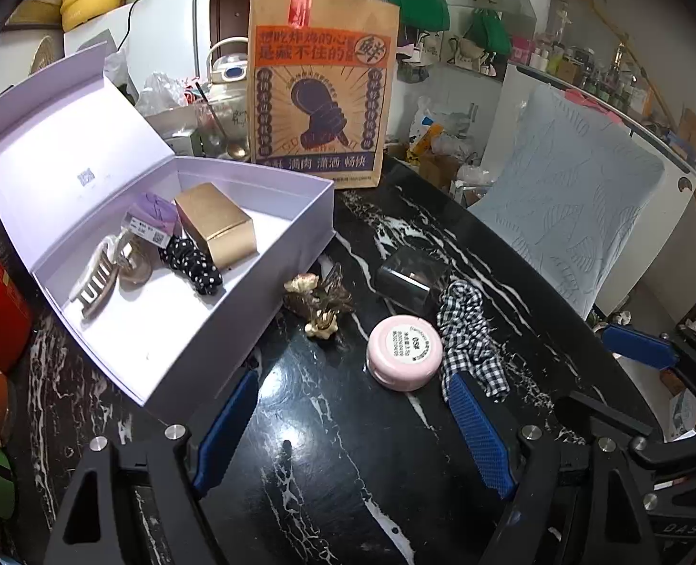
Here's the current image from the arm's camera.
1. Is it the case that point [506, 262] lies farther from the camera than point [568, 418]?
Yes.
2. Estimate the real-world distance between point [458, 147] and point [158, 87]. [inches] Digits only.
68.9
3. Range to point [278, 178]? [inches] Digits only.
10.4
